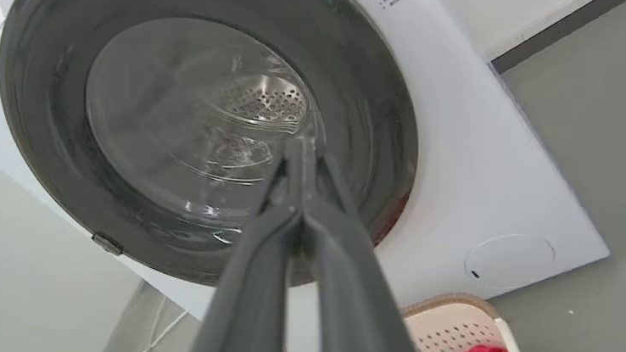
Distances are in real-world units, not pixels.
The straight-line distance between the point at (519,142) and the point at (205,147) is thirty-nine centimetres.
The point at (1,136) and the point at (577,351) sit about eighty-one centimetres from each other.
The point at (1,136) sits fifty-five centimetres from the camera.
